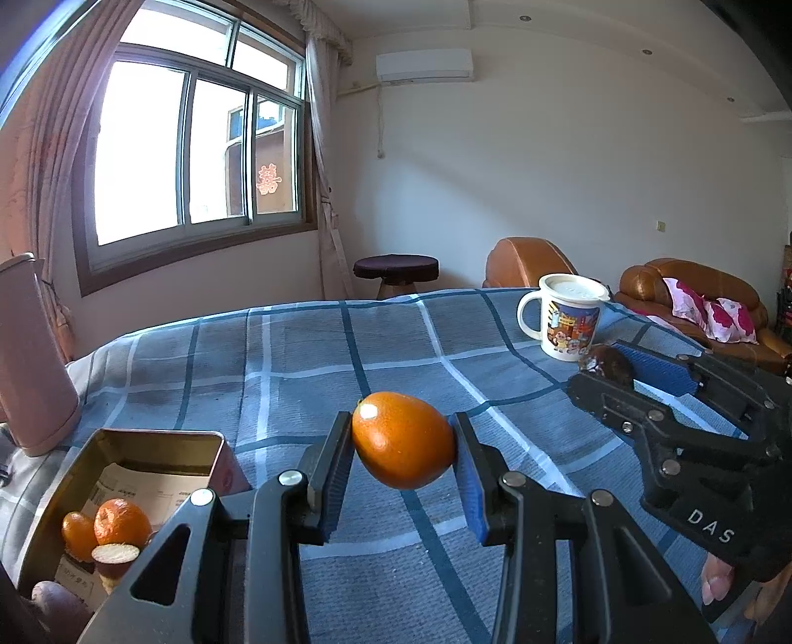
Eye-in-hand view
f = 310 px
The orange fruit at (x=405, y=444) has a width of 0.039 metres.
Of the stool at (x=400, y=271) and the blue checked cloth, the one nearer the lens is the blue checked cloth.
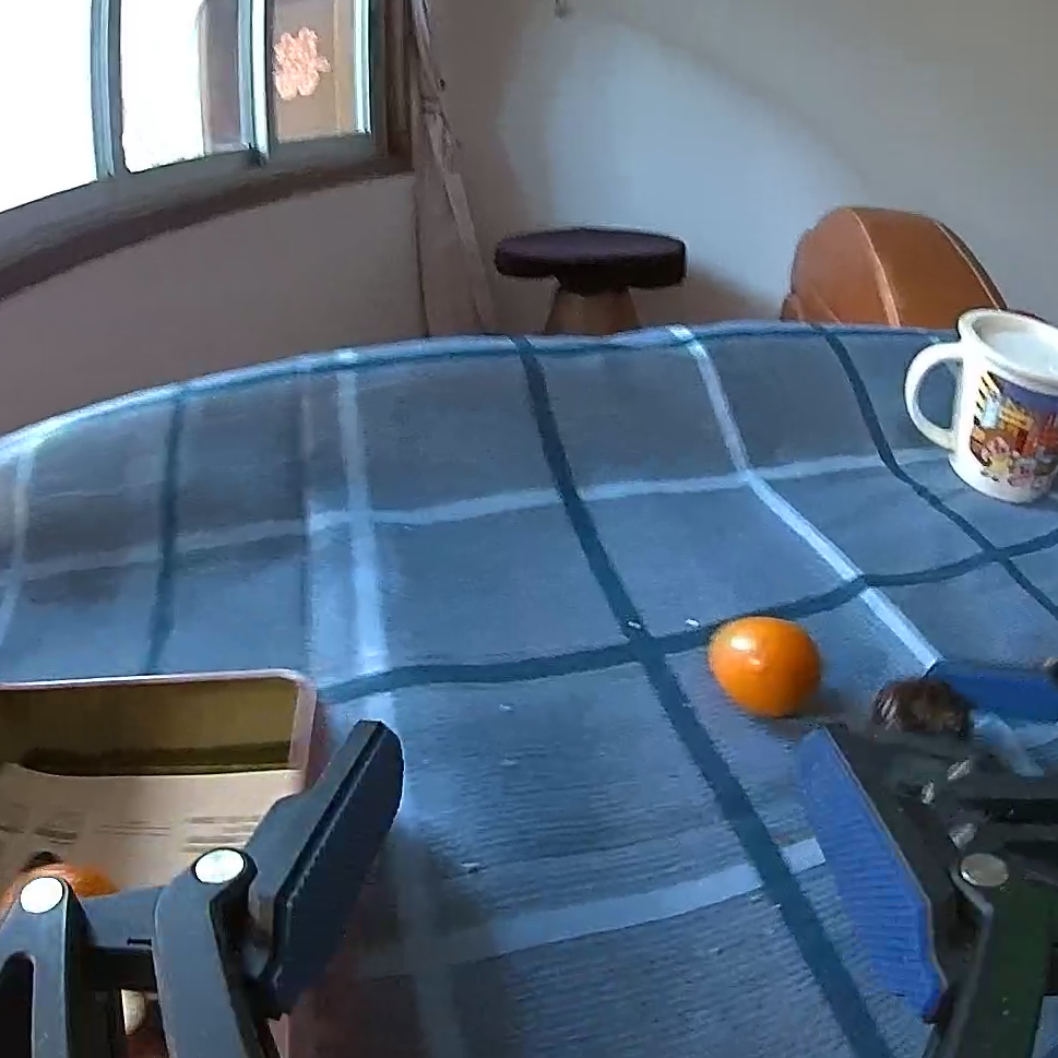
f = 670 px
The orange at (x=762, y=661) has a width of 0.039 metres.
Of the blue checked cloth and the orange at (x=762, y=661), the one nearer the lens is the blue checked cloth.
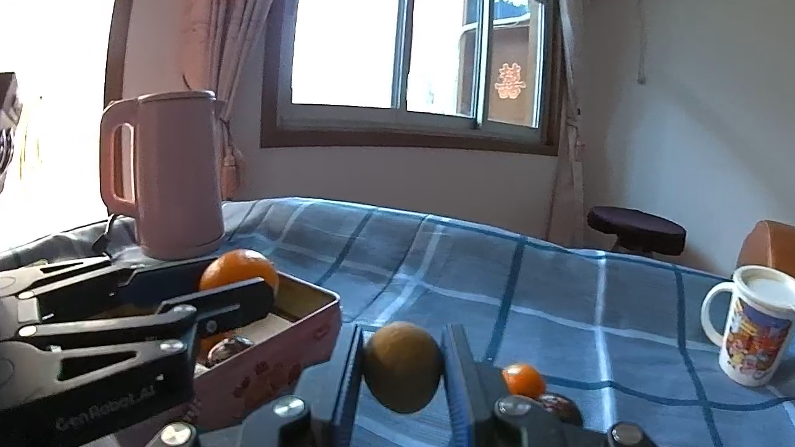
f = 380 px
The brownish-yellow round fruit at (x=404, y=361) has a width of 0.025 metres.
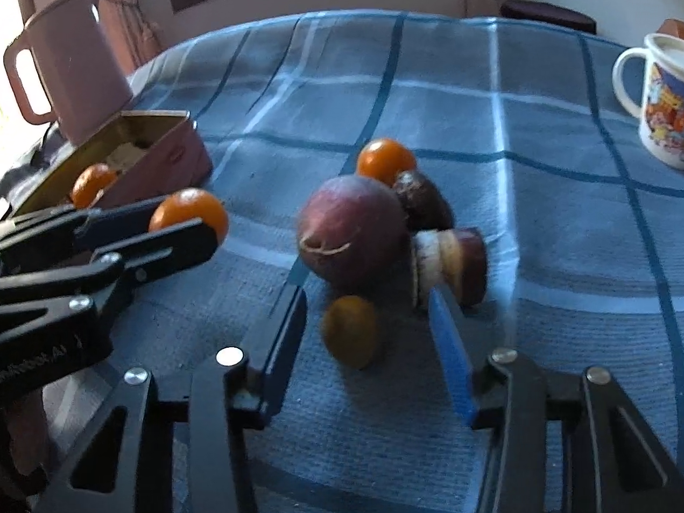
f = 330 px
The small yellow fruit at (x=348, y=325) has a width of 0.024 metres.
